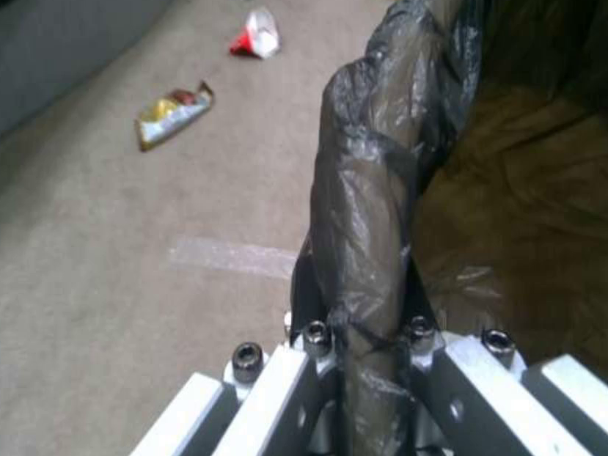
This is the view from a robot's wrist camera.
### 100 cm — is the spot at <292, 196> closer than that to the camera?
yes

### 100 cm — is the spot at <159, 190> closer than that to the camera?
yes

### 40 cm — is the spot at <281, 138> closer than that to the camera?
no

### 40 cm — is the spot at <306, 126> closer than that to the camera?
no

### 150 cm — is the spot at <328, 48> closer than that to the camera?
yes

